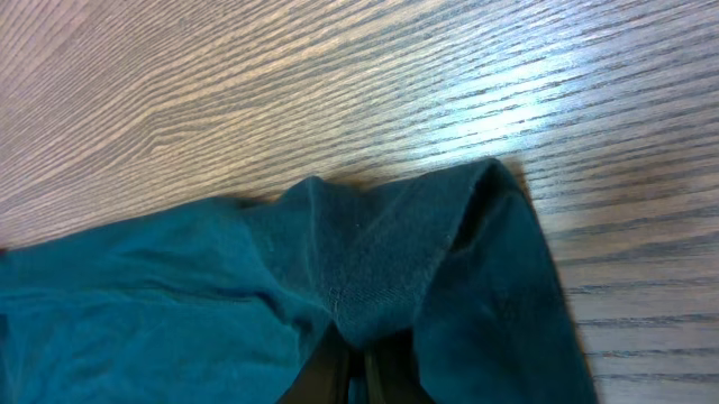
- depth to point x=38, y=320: 33.5 centimetres
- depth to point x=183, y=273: 21.9 centimetres
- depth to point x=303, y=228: 16.8 centimetres
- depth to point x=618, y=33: 11.2 centimetres
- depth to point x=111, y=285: 26.0 centimetres
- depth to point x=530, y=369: 13.5 centimetres
